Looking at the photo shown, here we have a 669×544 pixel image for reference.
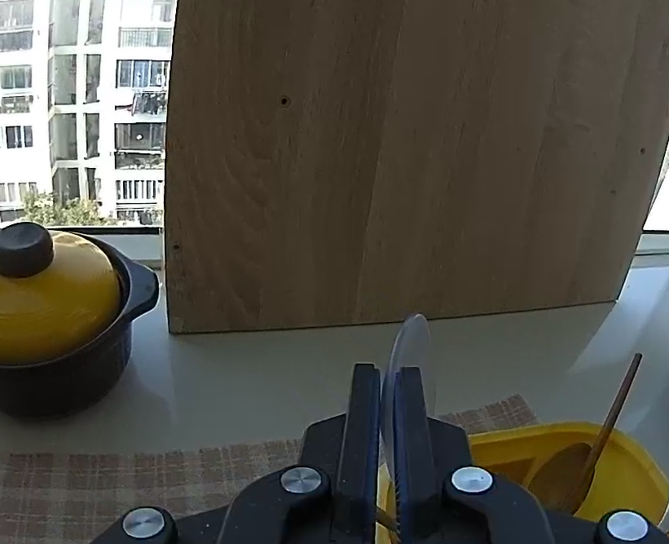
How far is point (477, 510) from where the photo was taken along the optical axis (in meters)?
0.070

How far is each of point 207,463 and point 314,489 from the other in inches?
11.15

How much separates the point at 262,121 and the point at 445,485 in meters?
0.339

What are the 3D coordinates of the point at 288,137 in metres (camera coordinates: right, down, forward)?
(-0.037, -0.105, 0.383)

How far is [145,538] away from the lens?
2.59 inches

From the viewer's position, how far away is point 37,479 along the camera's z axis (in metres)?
0.282

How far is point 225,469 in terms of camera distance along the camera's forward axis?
32.7 cm

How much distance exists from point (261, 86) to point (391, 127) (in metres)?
0.114

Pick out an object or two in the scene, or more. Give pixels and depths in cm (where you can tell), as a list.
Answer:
- yellow-lidded pot (33,309): 29.5 cm
- wooden spoon (596,444): 21.3 cm
- clear plastic spoon (415,347)
- large wooden board (413,105): 39.8 cm
- yellow container (634,457): 20.4 cm

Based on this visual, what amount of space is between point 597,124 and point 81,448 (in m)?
0.557

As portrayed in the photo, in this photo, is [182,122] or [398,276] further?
[398,276]

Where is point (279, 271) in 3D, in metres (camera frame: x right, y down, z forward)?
(-0.048, -0.001, 0.436)

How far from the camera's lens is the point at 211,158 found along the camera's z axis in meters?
0.374

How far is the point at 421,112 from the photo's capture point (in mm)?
403

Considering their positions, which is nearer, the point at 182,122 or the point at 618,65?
the point at 182,122

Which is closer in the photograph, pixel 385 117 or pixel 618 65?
pixel 385 117

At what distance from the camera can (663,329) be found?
0.558 metres

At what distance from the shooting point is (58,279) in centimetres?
31.7
